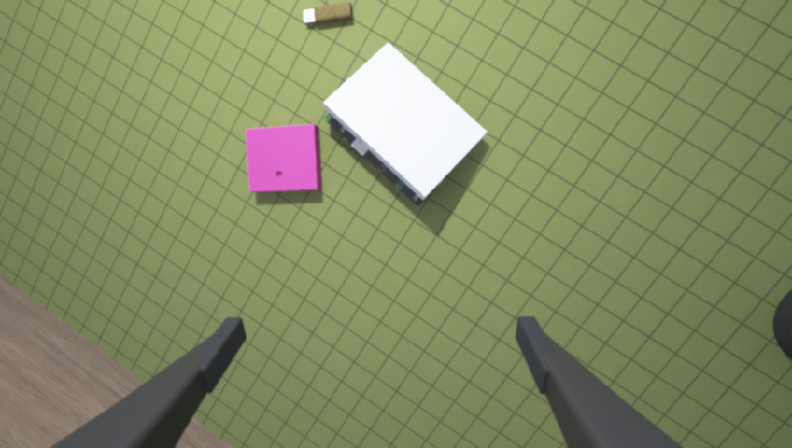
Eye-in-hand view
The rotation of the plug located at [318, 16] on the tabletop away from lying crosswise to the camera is 3 deg.
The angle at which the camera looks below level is 80 deg.
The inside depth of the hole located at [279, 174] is 4 millimetres.
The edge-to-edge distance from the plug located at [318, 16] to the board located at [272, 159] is 104 millimetres.
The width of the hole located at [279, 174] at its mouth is 8 millimetres.
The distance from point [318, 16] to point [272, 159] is 153 millimetres.
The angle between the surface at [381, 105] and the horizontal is 18 deg.
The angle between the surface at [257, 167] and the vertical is 90 deg.
